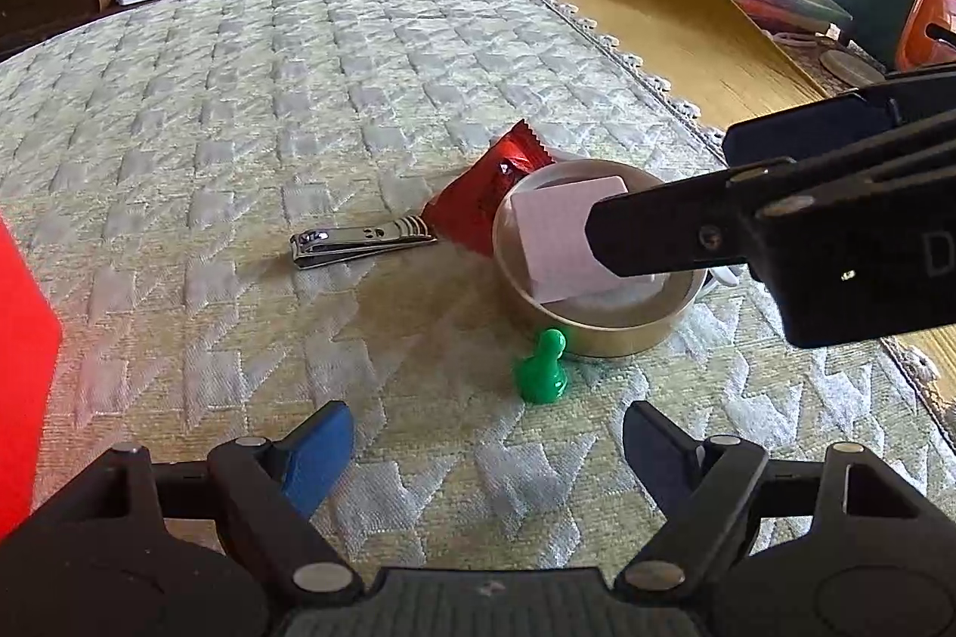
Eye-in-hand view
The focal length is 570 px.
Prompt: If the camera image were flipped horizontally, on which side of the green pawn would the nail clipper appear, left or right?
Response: right

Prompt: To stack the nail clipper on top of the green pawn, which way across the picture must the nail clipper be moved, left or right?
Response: right

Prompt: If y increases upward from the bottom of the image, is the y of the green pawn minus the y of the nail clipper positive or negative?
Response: negative

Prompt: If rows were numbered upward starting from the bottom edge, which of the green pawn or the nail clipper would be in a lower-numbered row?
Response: the green pawn

